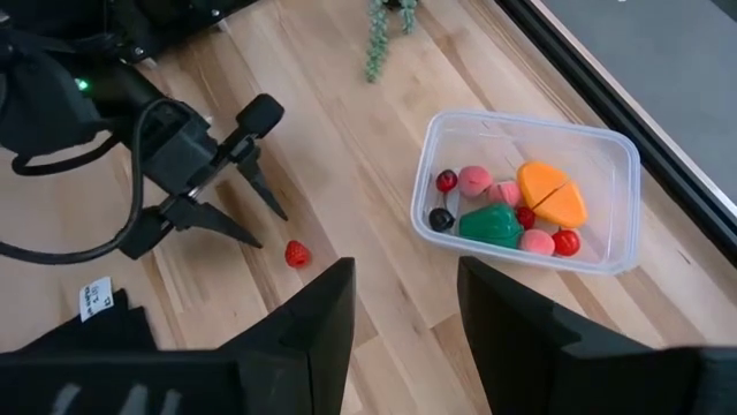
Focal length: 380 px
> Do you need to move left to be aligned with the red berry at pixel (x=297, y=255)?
Yes
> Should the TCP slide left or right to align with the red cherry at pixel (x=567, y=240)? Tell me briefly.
Right, no doubt.
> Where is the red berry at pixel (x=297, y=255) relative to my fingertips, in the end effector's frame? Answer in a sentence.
It's 89 mm to the left, 118 mm down and 236 mm forward in the gripper's frame.
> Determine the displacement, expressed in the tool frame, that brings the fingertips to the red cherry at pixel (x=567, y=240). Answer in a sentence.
Shift 167 mm to the right, 94 mm down and 220 mm forward.
